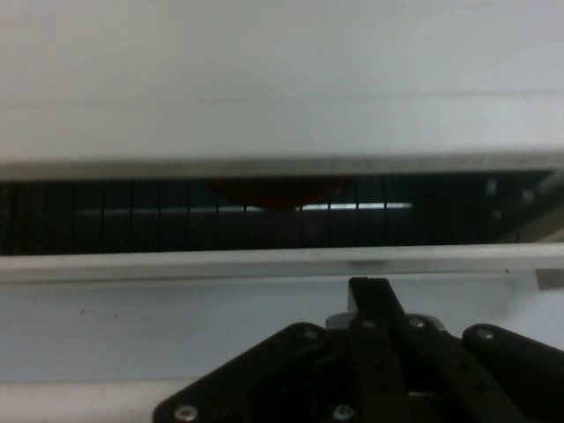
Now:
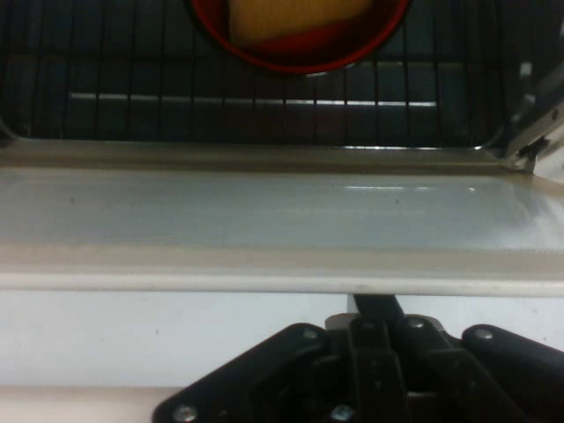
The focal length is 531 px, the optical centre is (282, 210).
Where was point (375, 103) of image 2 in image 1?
[356, 206]
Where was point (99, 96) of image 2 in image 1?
[103, 212]
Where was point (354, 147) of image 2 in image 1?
[339, 250]
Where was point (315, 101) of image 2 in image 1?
[302, 207]
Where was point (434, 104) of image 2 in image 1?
[410, 205]
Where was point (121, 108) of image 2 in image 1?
[123, 223]
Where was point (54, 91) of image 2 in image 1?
[62, 211]
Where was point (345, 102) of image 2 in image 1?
[328, 206]
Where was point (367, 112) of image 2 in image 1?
[350, 215]
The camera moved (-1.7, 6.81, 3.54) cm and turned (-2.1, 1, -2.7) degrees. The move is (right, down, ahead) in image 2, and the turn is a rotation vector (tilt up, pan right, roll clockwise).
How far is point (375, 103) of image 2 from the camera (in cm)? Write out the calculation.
Match in image 1: (356, 206)
Lens distortion: small
Without the rotation = (356, 206) rotated by (2.1, -1, 2.7) degrees = (347, 190)
Shift in y = 190 - 103 = 87 px
Pixels from centre = 190 - 210 = -20 px
Depth = (focal length * move down - pixels from centre * move ahead) / shift = (531 * 6.81 - (-20) * 3.54) / 87 = (3616.11 - (-70.8)) / 87 = 3686.91 / 87 = 42.4 cm
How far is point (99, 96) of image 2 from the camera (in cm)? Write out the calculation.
Match in image 1: (103, 212)
Lens distortion: small
Without the rotation = (103, 212) rotated by (2.1, -1, 2.7) degrees = (93, 184)
Shift in y = 184 - 96 = 88 px
Pixels from centre = 184 - 210 = -26 px
Depth = (focal length * move down - pixels from centre * move ahead) / shift = (531 * 6.81 - (-26) * 3.54) / 88 = (3616.11 - (-92.04)) / 88 = 3708.15 / 88 = 42.1 cm
